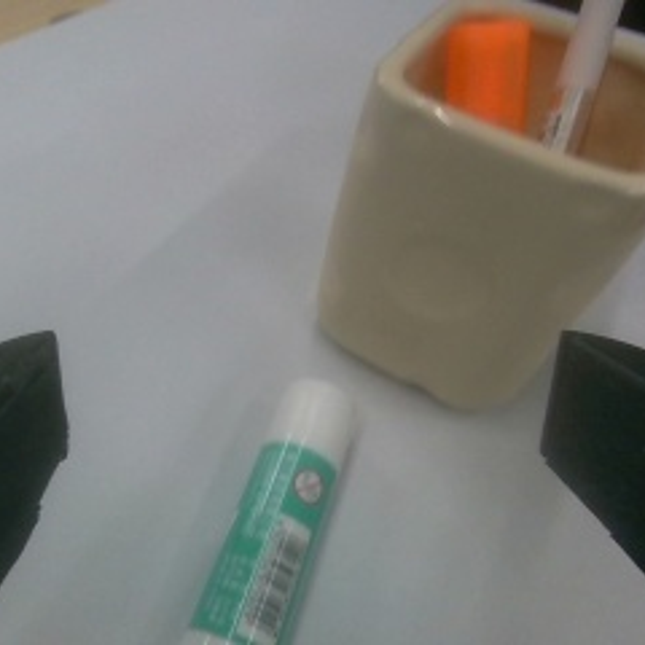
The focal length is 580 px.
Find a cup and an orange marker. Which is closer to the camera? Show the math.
Cup: at (493, 224), depth ≈ 14.8 cm
Orange marker: at (487, 41), depth ≈ 17.7 cm
Depths: 14.8 < 17.7
Closer to the camera: cup
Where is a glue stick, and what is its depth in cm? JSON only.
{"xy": [259, 579], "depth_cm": 15.0}
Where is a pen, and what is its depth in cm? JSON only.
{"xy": [587, 52], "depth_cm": 17.1}
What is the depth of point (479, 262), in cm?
15.7
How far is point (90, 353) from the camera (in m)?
0.219
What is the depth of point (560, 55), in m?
0.182
